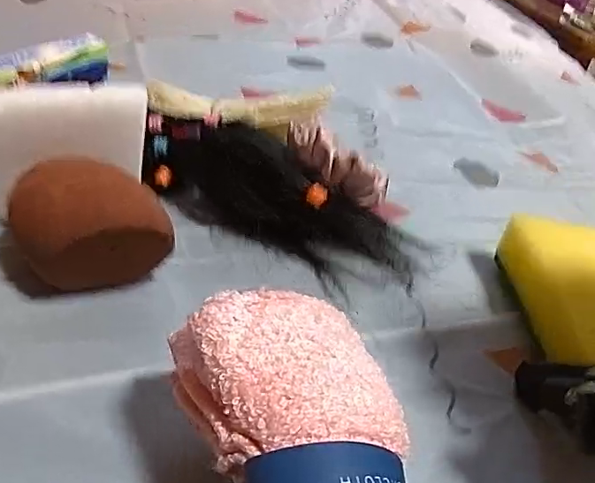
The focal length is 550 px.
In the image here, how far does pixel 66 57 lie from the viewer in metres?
0.243

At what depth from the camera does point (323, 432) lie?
0.102m

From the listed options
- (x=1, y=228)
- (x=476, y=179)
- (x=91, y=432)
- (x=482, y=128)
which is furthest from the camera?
(x=482, y=128)

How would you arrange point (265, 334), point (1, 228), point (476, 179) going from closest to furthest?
point (265, 334) → point (1, 228) → point (476, 179)

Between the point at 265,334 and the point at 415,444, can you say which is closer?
the point at 265,334

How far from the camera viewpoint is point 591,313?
0.637ft

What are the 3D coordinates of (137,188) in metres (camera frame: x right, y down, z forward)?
(-0.055, -0.020, 0.182)

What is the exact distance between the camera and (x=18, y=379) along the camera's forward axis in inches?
6.12

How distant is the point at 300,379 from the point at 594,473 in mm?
131

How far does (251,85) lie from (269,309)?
0.915 feet

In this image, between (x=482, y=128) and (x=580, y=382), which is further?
(x=482, y=128)

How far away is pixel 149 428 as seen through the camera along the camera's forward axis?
0.495 feet

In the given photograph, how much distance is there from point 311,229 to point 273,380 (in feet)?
0.419

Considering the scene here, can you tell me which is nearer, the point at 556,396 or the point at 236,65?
the point at 556,396

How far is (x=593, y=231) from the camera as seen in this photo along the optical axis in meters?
0.242

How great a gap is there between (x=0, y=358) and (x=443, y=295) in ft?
0.579

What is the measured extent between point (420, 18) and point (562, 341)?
42.2cm

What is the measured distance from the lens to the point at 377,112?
36.7 cm

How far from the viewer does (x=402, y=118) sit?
1.207 ft

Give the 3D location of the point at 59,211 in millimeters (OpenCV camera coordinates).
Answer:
(-78, -13, 168)

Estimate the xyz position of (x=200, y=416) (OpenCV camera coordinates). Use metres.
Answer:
(-0.022, 0.037, 0.113)

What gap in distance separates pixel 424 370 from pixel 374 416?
8.9 centimetres

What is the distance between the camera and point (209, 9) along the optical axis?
0.527 metres
